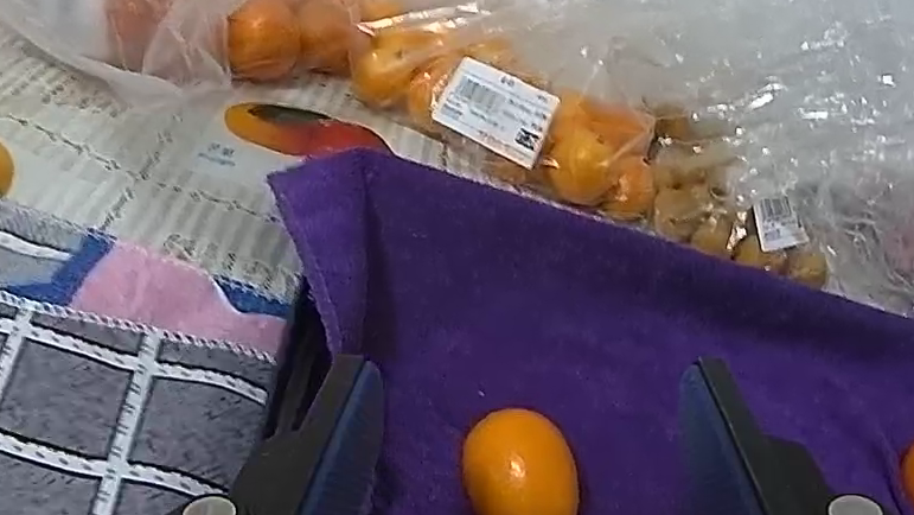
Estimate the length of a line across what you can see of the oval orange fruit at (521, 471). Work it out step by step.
True span ≈ 3.2 cm
Opposite edges: (461, 470), (577, 473)
Apparent span = √((577 - 461)² + (473 - 470)²) = 116 px
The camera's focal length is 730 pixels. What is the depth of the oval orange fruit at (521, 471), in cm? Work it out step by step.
Depth = focal length · true span / apparent span = 730 · 3.2 / 116 = 20.1 cm
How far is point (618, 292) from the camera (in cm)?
29.1
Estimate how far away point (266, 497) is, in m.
0.077
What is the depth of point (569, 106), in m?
0.360
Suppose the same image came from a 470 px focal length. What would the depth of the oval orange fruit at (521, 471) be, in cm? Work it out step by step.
Depth = focal length · true span / apparent span = 470 · 3.2 / 116 = 13.0 cm
